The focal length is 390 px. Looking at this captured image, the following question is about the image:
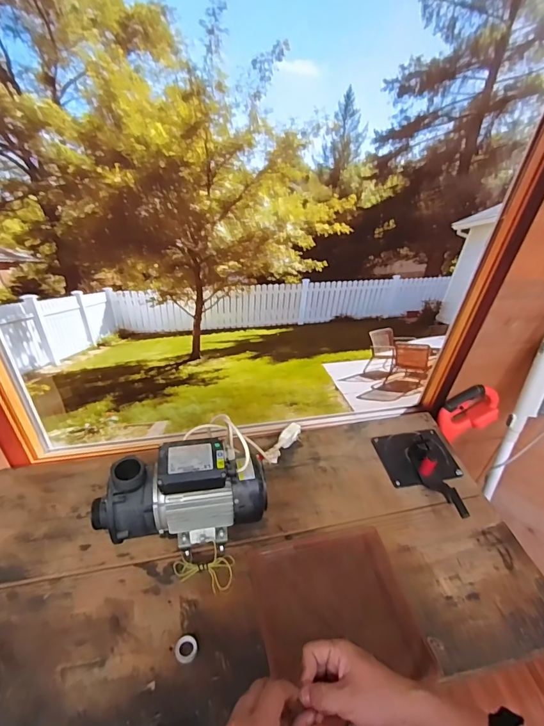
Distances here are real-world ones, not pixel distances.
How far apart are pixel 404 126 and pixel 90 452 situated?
3.198ft

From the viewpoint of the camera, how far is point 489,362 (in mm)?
1094

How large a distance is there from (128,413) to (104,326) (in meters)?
0.249

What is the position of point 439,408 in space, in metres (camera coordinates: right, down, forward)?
(0.494, 0.133, 1.161)

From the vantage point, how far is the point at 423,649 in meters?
0.714

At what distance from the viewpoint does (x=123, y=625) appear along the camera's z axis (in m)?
0.723

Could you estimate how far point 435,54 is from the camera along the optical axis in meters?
0.601

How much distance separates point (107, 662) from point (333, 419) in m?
0.725

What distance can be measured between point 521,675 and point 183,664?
1.263 meters

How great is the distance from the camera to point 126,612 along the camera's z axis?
0.740 metres

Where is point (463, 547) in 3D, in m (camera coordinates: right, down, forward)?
(0.425, 0.411, 0.874)

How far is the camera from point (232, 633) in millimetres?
721

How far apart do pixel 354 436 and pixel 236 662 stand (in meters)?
0.578

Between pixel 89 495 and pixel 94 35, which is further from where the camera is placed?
pixel 89 495

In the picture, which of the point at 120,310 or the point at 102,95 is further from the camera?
the point at 120,310

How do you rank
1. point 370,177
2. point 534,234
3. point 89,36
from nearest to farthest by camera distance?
point 89,36 < point 370,177 < point 534,234

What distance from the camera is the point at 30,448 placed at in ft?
3.091

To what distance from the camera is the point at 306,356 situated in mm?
941

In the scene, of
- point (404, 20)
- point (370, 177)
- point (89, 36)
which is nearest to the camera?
point (89, 36)

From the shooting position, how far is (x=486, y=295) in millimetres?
950

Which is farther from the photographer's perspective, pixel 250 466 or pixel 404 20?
pixel 250 466

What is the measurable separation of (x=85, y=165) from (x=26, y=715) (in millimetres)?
864

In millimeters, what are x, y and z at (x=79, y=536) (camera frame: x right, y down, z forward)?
(-410, 370, 838)
